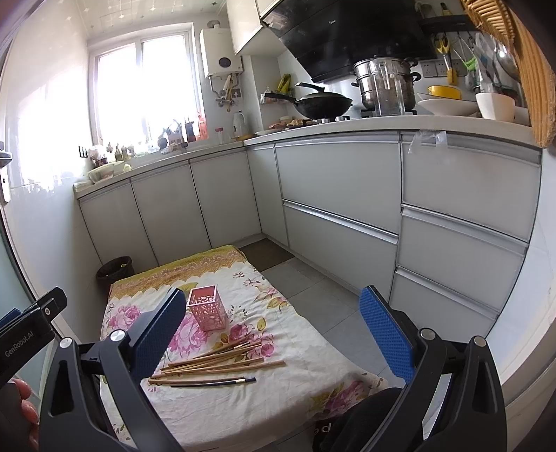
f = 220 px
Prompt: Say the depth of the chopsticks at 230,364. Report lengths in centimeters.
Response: Somewhere near 40.4 cm.

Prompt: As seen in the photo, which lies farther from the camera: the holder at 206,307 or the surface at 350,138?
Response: The surface at 350,138, I'd say.

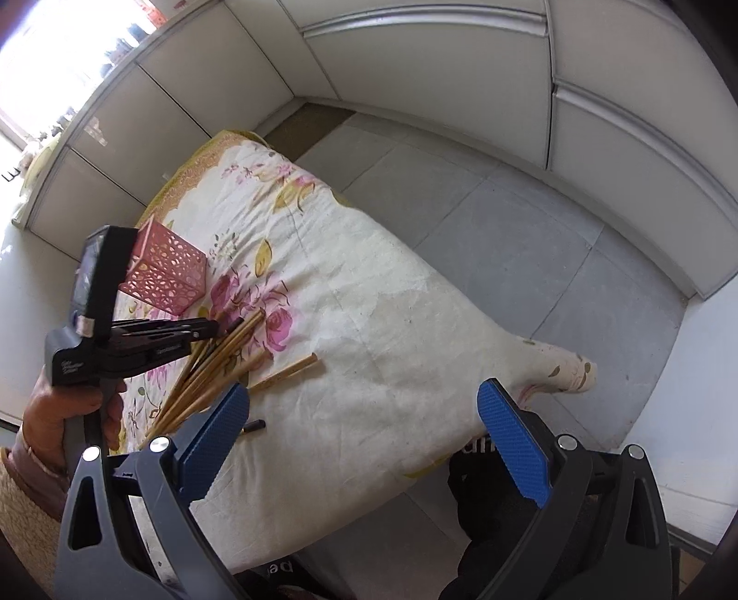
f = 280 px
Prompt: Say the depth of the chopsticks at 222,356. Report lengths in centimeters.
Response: Somewhere near 26.0 cm.

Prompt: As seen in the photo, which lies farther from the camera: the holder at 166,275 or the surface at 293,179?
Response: The surface at 293,179, I'd say.

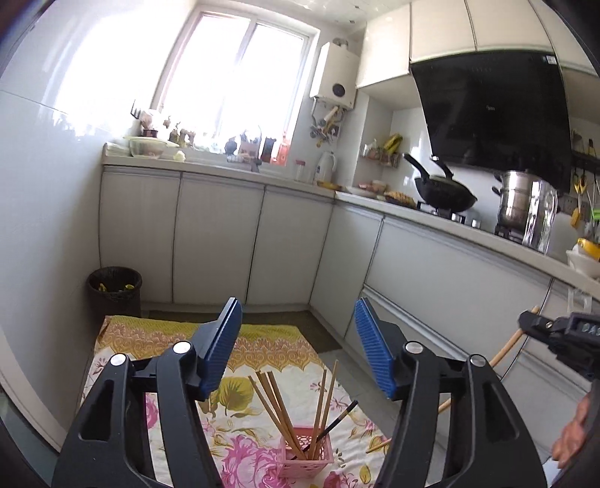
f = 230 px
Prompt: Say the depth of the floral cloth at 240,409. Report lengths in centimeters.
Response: Somewhere near 38.6 cm.

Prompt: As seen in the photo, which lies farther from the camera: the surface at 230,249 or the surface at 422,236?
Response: The surface at 230,249, I'd say.

